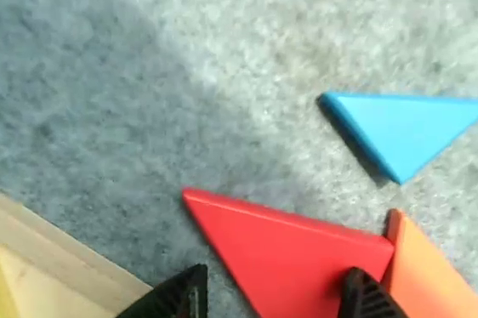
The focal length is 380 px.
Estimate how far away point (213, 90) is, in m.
0.113
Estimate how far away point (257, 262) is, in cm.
12.2
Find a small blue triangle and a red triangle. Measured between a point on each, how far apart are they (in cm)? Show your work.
Small blue triangle: at (403, 132), depth ≈ 10.8 cm
Red triangle: at (287, 259), depth ≈ 12.2 cm
Offset in the image plane ≈ 4.9 cm
Depth offset = 12.2 − 10.8 = 1.4 cm
Straight-line distance = √(offset in the image plane² + depth offset²) = √(4.9² + 1.4²) = 5.1 cm
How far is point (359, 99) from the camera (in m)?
0.106
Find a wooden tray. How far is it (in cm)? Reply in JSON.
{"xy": [68, 291], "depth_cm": 13.1}
